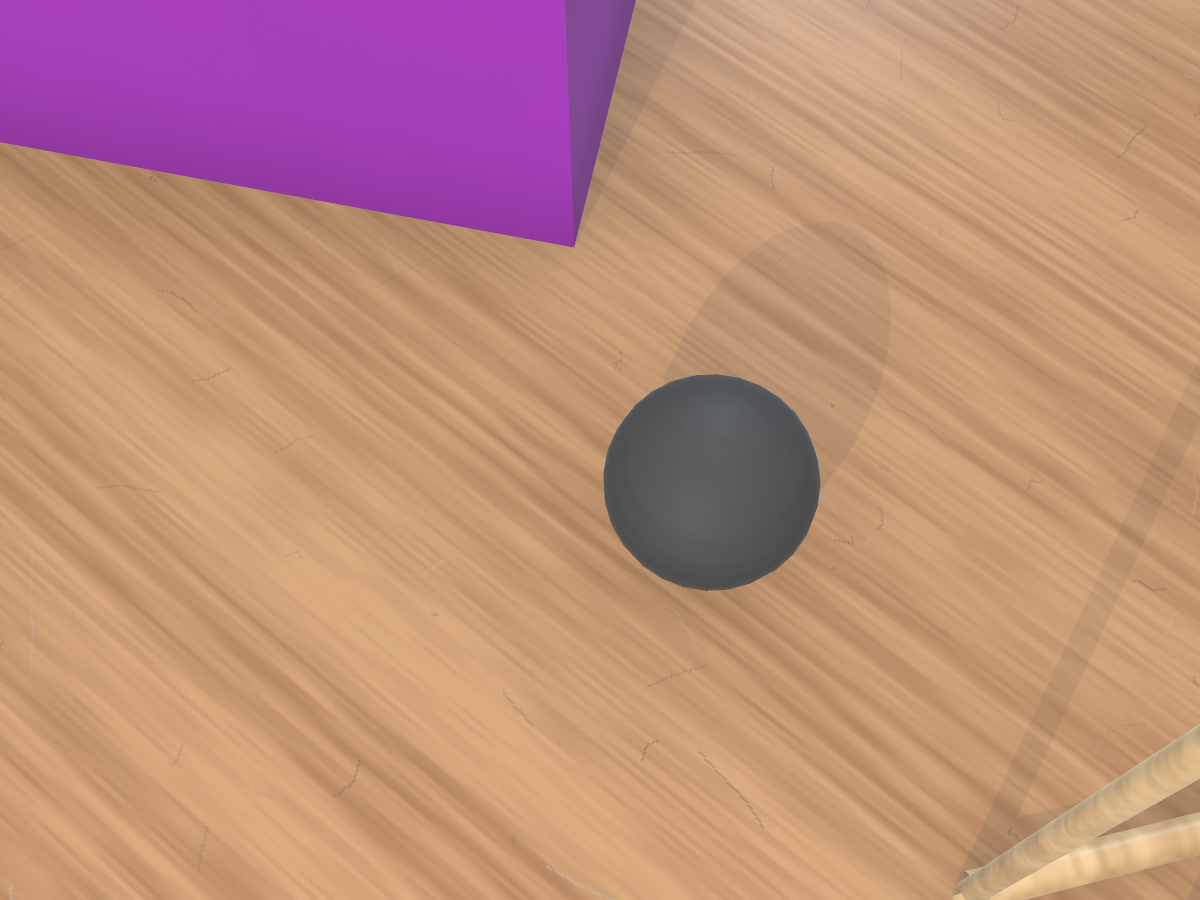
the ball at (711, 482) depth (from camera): 272 millimetres
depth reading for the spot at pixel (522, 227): 331 millimetres
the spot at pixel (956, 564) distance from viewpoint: 307 millimetres
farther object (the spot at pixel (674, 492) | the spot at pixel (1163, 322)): The spot at pixel (1163, 322)
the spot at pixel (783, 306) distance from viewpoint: 329 millimetres
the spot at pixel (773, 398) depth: 285 millimetres
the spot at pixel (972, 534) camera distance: 309 millimetres
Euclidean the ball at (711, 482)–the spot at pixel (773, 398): 23 millimetres
